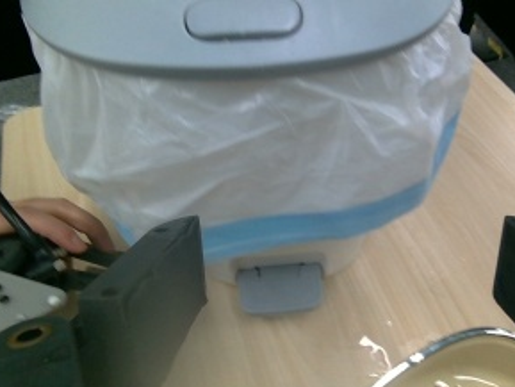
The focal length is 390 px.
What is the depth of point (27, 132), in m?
0.45
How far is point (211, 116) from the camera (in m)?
0.14
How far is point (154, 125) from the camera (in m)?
0.14
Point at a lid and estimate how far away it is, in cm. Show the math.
Location: (182, 38)
Opposite edges: (41, 38), (417, 38)
Apparent span = 417 - 41 = 376 px
True span ~ 13.7 cm
Distance from the camera = focal length * true span / apparent span = 390 * 13.7 / 376 = 14.2 cm
